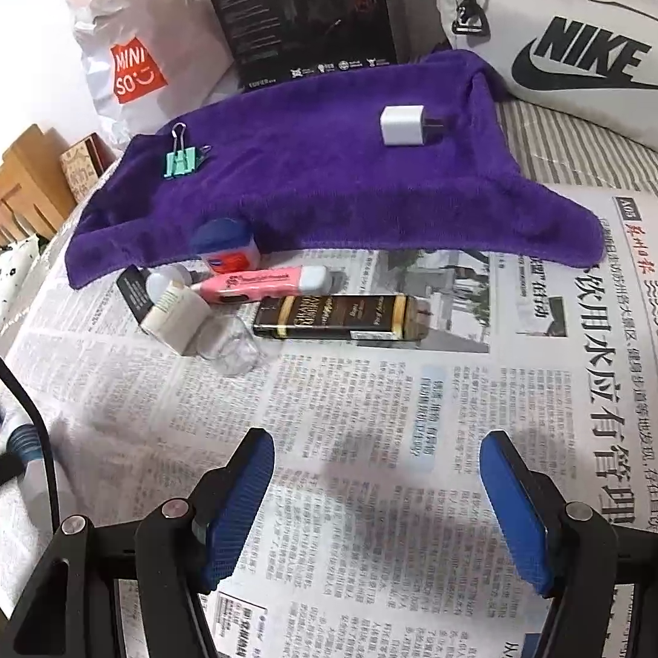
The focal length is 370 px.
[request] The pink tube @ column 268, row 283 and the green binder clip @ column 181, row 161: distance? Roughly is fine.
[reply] A string stretched from the pink tube @ column 268, row 283 to the green binder clip @ column 181, row 161 would measure 22 centimeters.
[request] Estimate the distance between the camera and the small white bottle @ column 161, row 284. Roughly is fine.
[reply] The estimated depth of the small white bottle @ column 161, row 284 from the camera is 19 centimeters.
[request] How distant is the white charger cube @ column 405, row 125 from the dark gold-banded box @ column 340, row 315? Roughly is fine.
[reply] The 3D distance between the dark gold-banded box @ column 340, row 315 and the white charger cube @ column 405, row 125 comes to 16 centimeters.
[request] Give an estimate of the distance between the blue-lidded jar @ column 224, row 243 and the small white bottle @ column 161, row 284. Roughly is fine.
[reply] The blue-lidded jar @ column 224, row 243 and the small white bottle @ column 161, row 284 are 5 centimeters apart.
